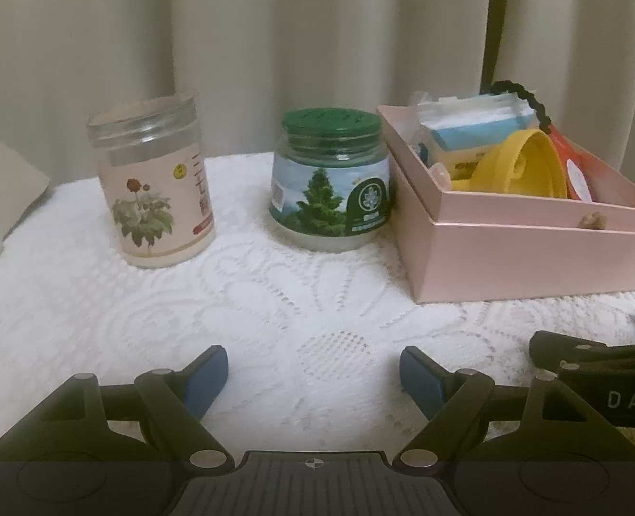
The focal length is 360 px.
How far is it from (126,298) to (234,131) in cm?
27.2

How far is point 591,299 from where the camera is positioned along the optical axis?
0.187 metres

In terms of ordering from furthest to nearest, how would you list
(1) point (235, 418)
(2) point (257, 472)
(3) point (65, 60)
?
(3) point (65, 60), (1) point (235, 418), (2) point (257, 472)

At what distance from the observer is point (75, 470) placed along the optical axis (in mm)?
45

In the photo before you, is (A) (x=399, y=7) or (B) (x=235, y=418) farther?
(A) (x=399, y=7)

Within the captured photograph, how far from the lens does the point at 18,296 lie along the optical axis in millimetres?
193

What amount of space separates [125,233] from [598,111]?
59.0 cm

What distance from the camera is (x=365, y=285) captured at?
20.9cm

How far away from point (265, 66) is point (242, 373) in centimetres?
34.6

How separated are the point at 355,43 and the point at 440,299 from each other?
1.053ft

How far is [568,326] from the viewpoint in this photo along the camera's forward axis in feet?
0.559

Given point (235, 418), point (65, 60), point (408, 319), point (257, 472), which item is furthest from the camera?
point (65, 60)

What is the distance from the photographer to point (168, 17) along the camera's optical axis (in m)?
0.310

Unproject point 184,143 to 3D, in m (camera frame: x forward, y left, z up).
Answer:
(0.194, 0.078, 0.069)

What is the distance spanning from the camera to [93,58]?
1.000 feet

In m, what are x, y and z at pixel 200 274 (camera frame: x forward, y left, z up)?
(0.218, 0.075, -0.010)

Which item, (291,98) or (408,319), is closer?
(408,319)

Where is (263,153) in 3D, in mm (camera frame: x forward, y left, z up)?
(421, 66, 129)

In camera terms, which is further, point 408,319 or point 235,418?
point 408,319

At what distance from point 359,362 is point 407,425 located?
0.039 meters

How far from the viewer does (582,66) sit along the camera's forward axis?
1.112 ft

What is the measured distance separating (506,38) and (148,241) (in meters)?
0.476

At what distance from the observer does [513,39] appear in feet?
1.141
